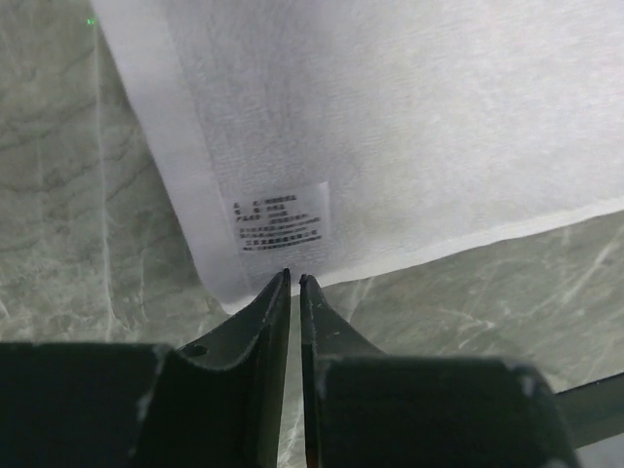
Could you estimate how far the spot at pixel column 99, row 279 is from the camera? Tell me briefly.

About 13.9 cm.

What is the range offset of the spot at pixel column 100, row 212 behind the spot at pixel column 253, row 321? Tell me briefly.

By about 2.9 cm.

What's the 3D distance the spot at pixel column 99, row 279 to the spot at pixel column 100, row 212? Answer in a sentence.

It comes to 2.9 cm.

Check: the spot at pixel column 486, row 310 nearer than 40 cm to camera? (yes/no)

Yes

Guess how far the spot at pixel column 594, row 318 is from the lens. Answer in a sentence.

The depth is 23.9 cm.

